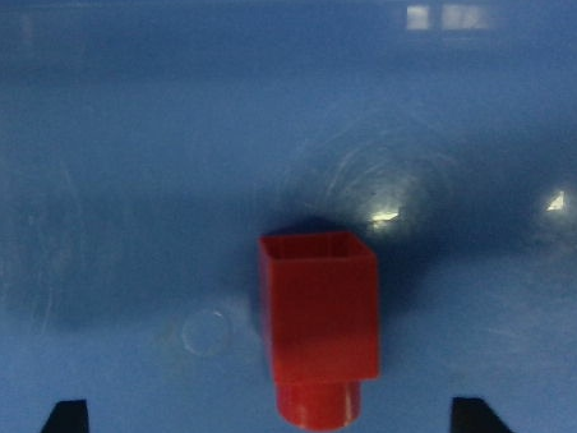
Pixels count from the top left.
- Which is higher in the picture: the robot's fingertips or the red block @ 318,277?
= the red block @ 318,277
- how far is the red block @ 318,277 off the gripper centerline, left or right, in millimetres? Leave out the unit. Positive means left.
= -14
